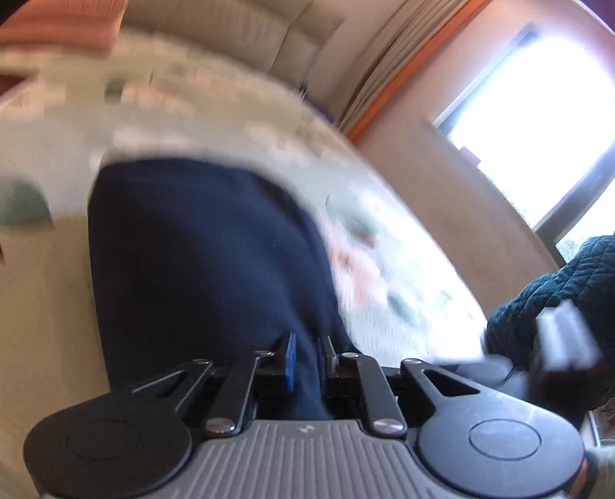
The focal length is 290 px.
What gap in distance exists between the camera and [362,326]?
381 millimetres

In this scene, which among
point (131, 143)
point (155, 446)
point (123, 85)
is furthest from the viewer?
point (123, 85)

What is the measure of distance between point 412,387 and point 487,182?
1.749m

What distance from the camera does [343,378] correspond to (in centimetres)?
9.6

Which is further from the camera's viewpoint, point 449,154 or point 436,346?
point 449,154

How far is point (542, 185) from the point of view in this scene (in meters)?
1.266

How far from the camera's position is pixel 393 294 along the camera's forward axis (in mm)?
504

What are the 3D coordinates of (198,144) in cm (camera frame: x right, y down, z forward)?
(-18.9, -22.0, 44.8)

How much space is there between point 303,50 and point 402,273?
4.836 feet

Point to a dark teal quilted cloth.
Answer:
(557,299)

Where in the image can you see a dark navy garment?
[200, 261]

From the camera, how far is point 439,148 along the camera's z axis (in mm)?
1519

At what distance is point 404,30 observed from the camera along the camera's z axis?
4.414 ft

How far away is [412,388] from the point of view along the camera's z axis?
0.253 ft

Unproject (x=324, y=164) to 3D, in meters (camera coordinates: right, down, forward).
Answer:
(0.053, -0.303, 0.792)

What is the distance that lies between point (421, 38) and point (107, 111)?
189.8 centimetres

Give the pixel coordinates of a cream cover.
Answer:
[42,307]

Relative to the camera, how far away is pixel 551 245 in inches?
50.58

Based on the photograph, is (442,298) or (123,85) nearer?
(123,85)

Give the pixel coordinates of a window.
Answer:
(538,115)

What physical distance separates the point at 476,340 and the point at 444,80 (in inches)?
64.94
